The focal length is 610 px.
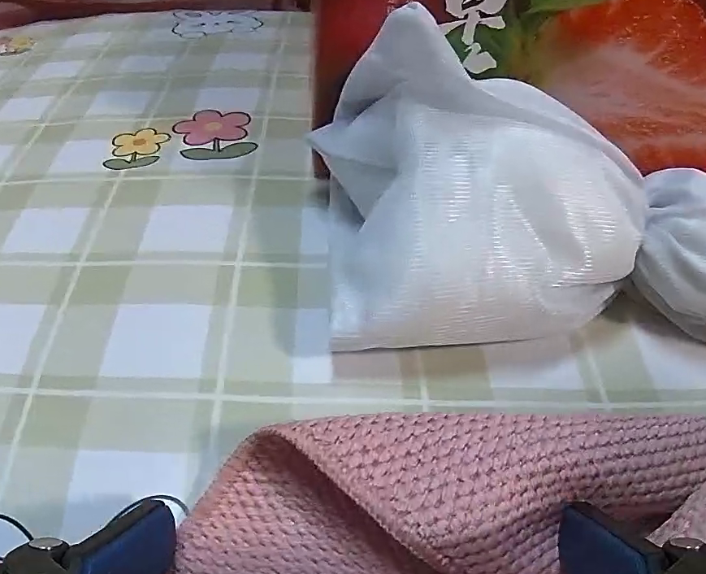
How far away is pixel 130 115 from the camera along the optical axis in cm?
31.6

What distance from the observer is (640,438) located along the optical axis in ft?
0.47

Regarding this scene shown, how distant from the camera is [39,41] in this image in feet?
1.37

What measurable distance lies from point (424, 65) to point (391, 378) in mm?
110

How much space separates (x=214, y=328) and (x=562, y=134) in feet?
0.45

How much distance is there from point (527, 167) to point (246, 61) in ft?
0.82

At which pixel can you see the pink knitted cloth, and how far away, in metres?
(443,513), 0.128 metres

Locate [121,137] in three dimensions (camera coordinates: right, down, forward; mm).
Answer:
(-121, -81, 298)

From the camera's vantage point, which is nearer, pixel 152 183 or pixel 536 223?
pixel 536 223

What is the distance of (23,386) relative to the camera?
0.18 meters

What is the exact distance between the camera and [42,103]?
0.33m

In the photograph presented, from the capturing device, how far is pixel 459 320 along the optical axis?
0.19 m

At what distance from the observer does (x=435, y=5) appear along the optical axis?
0.723 ft

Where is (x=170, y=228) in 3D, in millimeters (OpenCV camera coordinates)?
(-76, -26, 245)

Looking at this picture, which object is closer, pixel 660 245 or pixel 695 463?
pixel 695 463

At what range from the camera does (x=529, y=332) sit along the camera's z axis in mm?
200

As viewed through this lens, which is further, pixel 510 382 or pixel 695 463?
pixel 510 382

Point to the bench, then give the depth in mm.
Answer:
[10, 270], 221 mm

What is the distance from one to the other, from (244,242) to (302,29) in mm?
262
